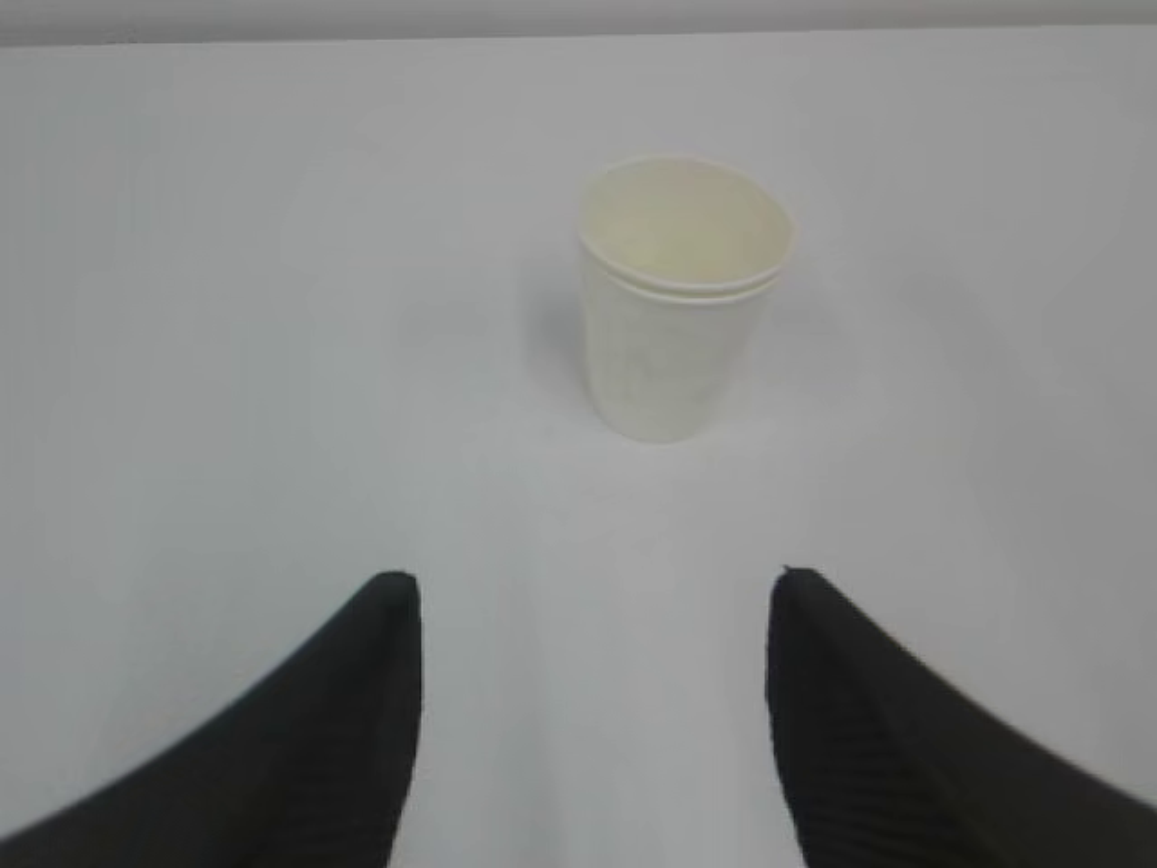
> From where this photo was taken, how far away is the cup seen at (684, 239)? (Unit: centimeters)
32.4 centimeters
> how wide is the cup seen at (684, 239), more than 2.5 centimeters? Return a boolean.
true
